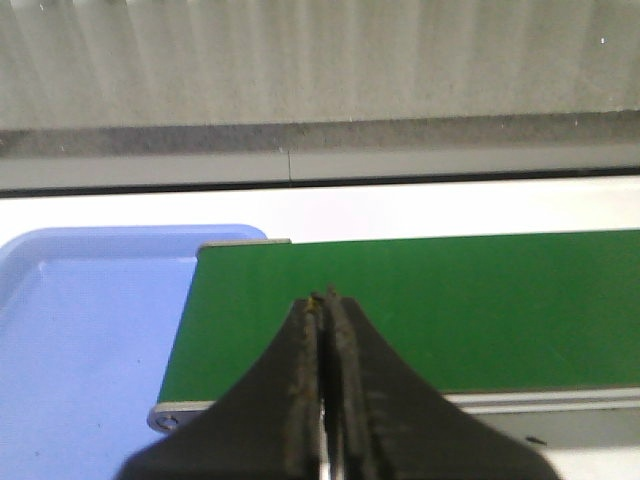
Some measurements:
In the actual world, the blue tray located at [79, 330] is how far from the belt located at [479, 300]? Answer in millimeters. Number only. 335
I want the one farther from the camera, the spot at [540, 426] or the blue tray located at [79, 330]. blue tray located at [79, 330]
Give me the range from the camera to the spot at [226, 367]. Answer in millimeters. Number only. 319
